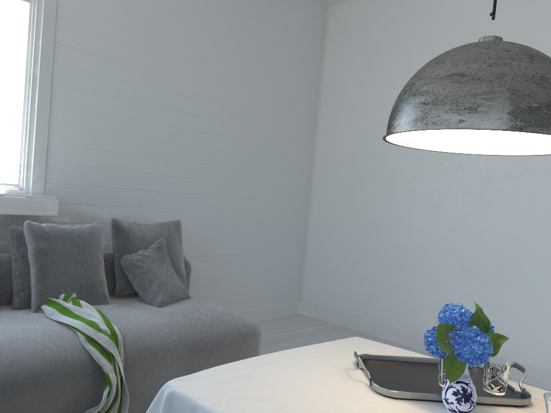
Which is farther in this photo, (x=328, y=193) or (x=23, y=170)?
(x=328, y=193)

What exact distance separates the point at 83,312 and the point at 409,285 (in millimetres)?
3189

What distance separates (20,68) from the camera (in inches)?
141

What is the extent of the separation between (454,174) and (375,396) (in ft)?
11.1

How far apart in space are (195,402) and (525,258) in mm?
3572

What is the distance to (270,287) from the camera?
5538 mm

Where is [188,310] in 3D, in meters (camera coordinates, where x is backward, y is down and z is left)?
(-3.37, 0.72, 0.60)

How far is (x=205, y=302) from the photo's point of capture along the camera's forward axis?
143 inches

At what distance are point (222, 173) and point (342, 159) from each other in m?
1.44

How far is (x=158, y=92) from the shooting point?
4316mm

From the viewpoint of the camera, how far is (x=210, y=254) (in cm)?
488

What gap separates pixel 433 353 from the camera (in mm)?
1623

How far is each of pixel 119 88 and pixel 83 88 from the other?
0.99ft

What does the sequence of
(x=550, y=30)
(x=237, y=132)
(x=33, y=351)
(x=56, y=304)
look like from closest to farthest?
(x=33, y=351) → (x=56, y=304) → (x=550, y=30) → (x=237, y=132)

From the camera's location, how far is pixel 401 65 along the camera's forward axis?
201 inches

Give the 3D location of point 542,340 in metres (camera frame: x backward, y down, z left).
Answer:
(-4.06, 1.10, -2.21)

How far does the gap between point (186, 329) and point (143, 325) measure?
28cm

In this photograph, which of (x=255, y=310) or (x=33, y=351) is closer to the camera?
(x=33, y=351)

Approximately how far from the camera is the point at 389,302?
5059 millimetres

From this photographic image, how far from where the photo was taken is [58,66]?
369 centimetres

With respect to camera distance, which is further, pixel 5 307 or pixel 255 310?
pixel 255 310

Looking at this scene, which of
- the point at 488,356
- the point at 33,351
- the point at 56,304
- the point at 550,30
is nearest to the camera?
the point at 488,356

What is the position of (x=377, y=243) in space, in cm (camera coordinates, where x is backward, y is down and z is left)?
(-519, 39, -107)
